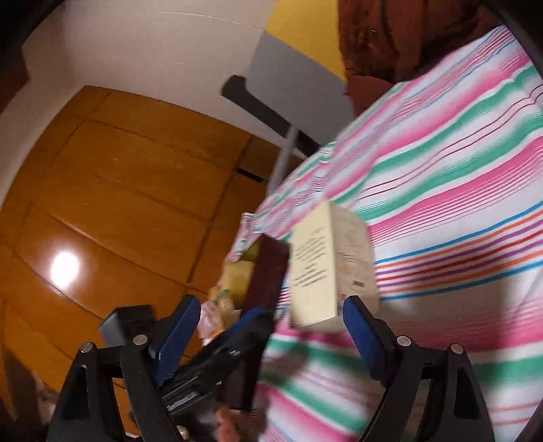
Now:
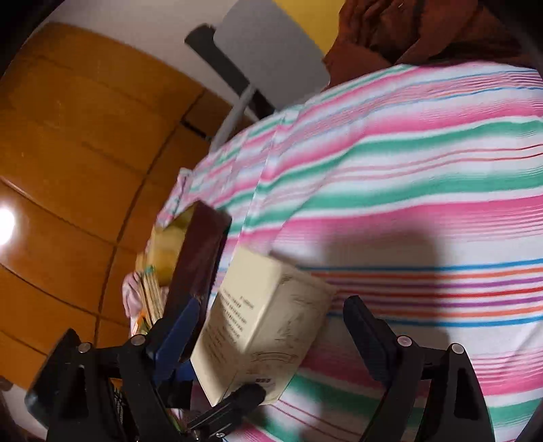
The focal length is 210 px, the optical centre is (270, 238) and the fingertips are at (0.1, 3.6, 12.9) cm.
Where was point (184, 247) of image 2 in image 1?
[253, 275]
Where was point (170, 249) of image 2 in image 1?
[242, 277]
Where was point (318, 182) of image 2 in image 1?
[352, 203]
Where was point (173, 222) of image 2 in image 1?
[243, 256]
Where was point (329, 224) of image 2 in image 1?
[362, 235]
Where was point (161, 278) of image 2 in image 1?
[235, 299]
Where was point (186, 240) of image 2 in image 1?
[255, 269]
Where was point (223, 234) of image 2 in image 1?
[286, 260]
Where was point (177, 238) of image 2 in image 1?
[247, 268]
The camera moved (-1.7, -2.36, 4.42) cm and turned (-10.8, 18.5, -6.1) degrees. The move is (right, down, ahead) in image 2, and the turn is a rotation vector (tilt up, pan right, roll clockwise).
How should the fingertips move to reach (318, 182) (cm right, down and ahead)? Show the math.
Same point in image 1: (352, 203)
Lens distortion: too large to triangulate
Estimated depth ≈ 16.7 cm
Right of the camera ≈ 4.0 cm
Down from the camera ≈ -4.6 cm
From the fingertips = (right, down, depth) − fingertips = (4.0, -4.6, 16.7) − (0.1, 3.6, 12.9) = (3.9, -8.2, 3.8) cm
Between the fingers? no
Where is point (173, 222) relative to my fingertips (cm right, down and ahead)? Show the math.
Same point in image 1: (243, 256)
Lens distortion: too large to triangulate
Estimated depth ≈ 31.5 cm
Right of the camera ≈ -15.8 cm
Down from the camera ≈ -2.6 cm
From the fingertips = (right, down, depth) − fingertips = (-15.8, -2.6, 31.5) − (0.1, 3.6, 12.9) = (-15.9, -6.2, 18.6) cm
Between the fingers? no
